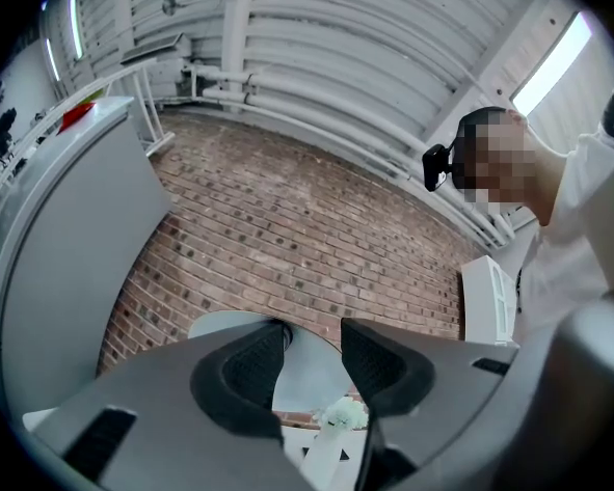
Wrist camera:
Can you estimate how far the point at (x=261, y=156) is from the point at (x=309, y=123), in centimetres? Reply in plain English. The 3D distance between the point at (x=309, y=123) and the point at (x=261, y=156) comes to 47.6 centimetres.
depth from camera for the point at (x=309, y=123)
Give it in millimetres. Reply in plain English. The distance from the camera to the point at (x=309, y=123) is 1059 millimetres.
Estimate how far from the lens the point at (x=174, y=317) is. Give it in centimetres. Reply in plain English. The point at (x=174, y=317) sits 53.7 centimetres from the camera.
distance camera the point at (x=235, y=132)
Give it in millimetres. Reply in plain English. In camera coordinates, the point at (x=235, y=132) has a depth of 1118 millimetres.
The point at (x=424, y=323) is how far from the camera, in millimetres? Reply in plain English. In camera coordinates, the point at (x=424, y=323) has a depth of 800 millimetres.
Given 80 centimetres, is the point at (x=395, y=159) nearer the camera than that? no
